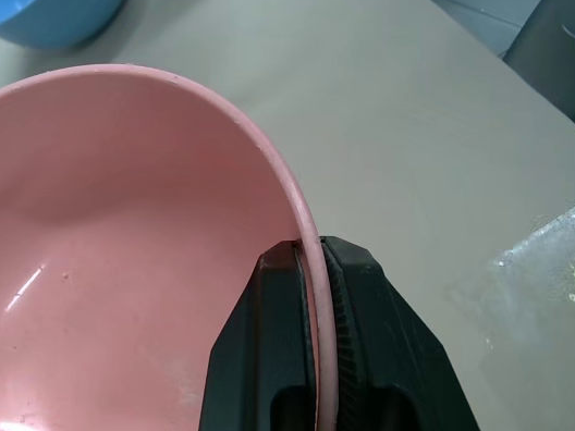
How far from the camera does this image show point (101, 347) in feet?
0.42

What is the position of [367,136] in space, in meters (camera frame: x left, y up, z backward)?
(-0.035, 0.035, -0.192)

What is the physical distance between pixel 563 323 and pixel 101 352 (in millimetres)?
145

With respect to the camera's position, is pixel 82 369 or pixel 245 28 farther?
pixel 245 28

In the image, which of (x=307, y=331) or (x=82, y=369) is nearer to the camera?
(x=307, y=331)

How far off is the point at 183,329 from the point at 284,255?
0.06m

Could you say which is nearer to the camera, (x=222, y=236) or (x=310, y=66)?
(x=222, y=236)

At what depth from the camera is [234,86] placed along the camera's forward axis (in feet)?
0.80

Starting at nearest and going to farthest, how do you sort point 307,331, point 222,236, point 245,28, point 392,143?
point 307,331, point 222,236, point 392,143, point 245,28

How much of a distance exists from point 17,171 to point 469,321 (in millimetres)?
156

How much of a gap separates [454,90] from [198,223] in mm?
124

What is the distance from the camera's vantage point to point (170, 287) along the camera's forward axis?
5.01 inches

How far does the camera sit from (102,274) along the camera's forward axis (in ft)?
0.44

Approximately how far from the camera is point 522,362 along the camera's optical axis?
139 millimetres

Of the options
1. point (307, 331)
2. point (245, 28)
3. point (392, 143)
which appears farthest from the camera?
point (245, 28)

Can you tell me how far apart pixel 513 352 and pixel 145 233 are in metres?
0.12

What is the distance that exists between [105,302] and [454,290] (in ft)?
0.39

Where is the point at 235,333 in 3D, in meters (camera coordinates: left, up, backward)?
(0.008, -0.018, -0.065)

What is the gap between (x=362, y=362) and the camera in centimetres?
6.2

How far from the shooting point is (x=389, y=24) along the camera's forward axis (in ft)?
0.69

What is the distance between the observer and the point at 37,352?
0.13 metres

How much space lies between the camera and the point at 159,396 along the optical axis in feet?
0.40

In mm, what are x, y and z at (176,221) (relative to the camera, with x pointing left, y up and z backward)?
(34, -2, -129)
